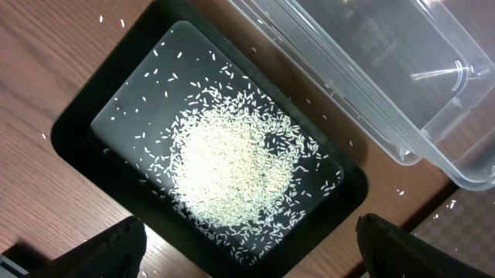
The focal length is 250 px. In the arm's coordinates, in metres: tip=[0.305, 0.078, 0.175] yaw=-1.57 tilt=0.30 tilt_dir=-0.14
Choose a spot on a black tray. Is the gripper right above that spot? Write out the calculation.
Black tray: pixel (98, 164)
Where the gripper would land: (241, 144)
Gap right in the picture ≈ -0.152 m
Gap up in the picture ≈ -0.022 m
Picture right, in the arm's axes = (cos(yaw), sin(yaw)) = (cos(-1.57), sin(-1.57)) = (0.001, -1.000)
Picture up, in the arm's axes = (-sin(yaw), cos(yaw)) = (1.000, 0.001)
Move = gap right · picture right + gap up · picture up = -0.152 · (0.001, -1.000) + (-0.022) · (1.000, 0.001) = (-0.022, 0.152) m
Target = tip + move = (0.305, 0.078) + (-0.022, 0.152) = (0.283, 0.230) m
Length of the move = √((-0.022)² + 0.152²) = 0.154 m
Lined up (within 0.02 m)? 0.154 ≥ 0.02, so no
